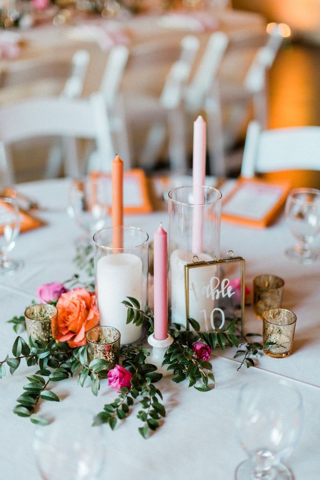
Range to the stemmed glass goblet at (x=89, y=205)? Roughly 177.7cm.
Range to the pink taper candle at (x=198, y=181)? Roughly 143.5cm.
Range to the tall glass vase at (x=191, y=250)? Roughly 143.4cm.
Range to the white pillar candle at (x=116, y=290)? Roughly 134.2cm.
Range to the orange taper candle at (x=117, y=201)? Roughly 143.7cm.
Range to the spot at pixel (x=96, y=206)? Roughly 174.2cm.
